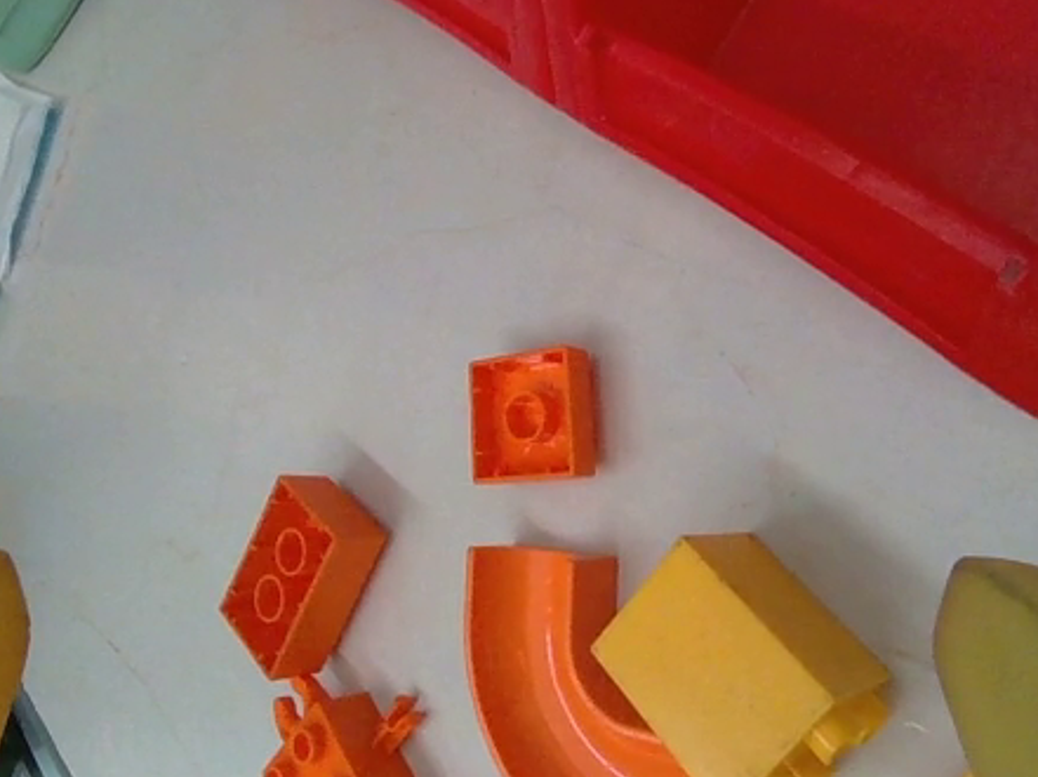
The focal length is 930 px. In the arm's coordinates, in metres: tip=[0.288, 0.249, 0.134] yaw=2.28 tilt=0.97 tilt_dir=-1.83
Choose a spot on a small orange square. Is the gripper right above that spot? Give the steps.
Small orange square: pixel (533, 410)
Where the gripper would land: (867, 566)
Gap right in the picture ≈ -0.077 m
Gap up in the picture ≈ 0.036 m
Picture right, in the arm's axes = (cos(yaw), sin(yaw)) = (cos(2.28), sin(2.28)) = (-0.651, 0.759)
Picture up, in the arm's axes = (-sin(yaw), cos(yaw)) = (-0.759, -0.651)
Move = gap right × picture right + gap up × picture up = -0.077 × (-0.651, 0.759) + 0.036 × (-0.759, -0.651) = (0.023, -0.082) m
Goal = tip + move = (0.288, 0.249) + (0.023, -0.082) = (0.311, 0.167) m
Length of the move = √(0.023² + (-0.082)²) = 0.085 m
Lined up (within 0.02 m)? 0.085 ≥ 0.02, so no
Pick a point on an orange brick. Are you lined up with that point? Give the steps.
Orange brick: pixel (304, 573)
Where the gripper would land: (867, 566)
Gap right in the picture ≈ -0.148 m
Gap up in the picture ≈ -0.006 m
Picture right, in the arm's axes = (cos(yaw), sin(yaw)) = (cos(2.28), sin(2.28)) = (-0.651, 0.759)
Picture up, in the arm's axes = (-sin(yaw), cos(yaw)) = (-0.759, -0.651)
Move = gap right × picture right + gap up × picture up = -0.148 × (-0.651, 0.759) + (-0.006) × (-0.759, -0.651) = (0.101, -0.108) m
Goal = tip + move = (0.288, 0.249) + (0.101, -0.108) = (0.389, 0.141) m
Length of the move = √(0.101² + (-0.108)²) = 0.148 m
Lined up (within 0.02 m)? 0.148 ≥ 0.02, so no
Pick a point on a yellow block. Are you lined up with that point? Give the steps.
Yellow block: pixel (744, 672)
Where the gripper would land: (867, 566)
Gap right in the picture ≈ -0.014 m
Gap up in the picture ≈ -0.017 m
Picture right, in the arm's axes = (cos(yaw), sin(yaw)) = (cos(2.28), sin(2.28)) = (-0.651, 0.759)
Picture up, in the arm's axes = (-sin(yaw), cos(yaw)) = (-0.759, -0.651)
Move = gap right × picture right + gap up × picture up = -0.014 × (-0.651, 0.759) + (-0.017) × (-0.759, -0.651) = (0.022, 0.000) m
Goal = tip + move = (0.288, 0.249) + (0.022, 0.000) = (0.310, 0.249) m
Length of the move = √(0.022² + 0.000²) = 0.022 m
Lined up (within 0.02 m)? 0.022 ≥ 0.02, so no
